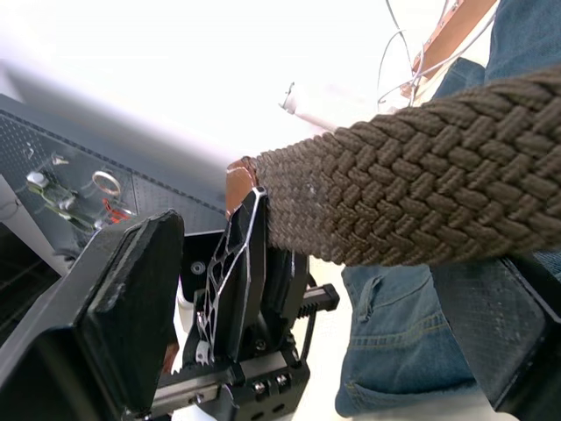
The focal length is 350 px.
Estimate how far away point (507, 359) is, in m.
0.06
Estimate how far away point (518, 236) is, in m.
0.06
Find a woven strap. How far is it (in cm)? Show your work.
Location: (452, 179)
Edge pixels: (404, 109), (439, 262)
Span in the image = sqrt((439 - 404)**2 + (262 - 109)**2) = 157 px
Actual span ~ 3.0 cm
Depth = focal length * actual span / span in the image = 350 * 3.0 / 157 = 6.7 cm
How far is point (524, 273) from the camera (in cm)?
6.1
